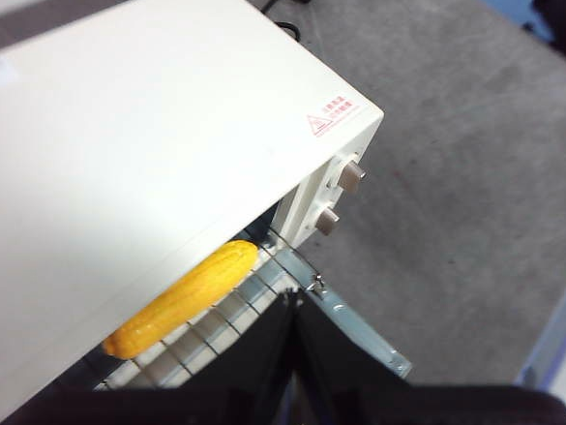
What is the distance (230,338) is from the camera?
431 millimetres

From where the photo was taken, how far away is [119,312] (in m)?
0.225

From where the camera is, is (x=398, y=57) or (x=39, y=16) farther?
(x=398, y=57)

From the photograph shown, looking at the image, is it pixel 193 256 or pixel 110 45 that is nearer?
pixel 193 256

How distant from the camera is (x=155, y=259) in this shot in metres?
0.242

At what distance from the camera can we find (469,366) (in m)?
0.458

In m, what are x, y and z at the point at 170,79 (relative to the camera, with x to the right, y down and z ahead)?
(-0.078, -0.093, 0.311)

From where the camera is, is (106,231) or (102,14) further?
(102,14)

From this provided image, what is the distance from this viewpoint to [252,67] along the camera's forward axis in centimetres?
33.1

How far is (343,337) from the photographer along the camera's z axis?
98 mm

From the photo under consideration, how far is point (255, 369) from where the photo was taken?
0.084 metres

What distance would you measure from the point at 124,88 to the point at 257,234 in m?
0.173

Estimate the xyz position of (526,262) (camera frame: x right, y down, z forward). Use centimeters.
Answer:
(30.0, 6.2, 53.7)

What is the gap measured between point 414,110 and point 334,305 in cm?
34.6

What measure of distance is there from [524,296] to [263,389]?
1.721 ft

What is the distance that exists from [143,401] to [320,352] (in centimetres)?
4.3

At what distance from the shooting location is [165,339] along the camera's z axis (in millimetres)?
414

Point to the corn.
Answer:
(185, 297)
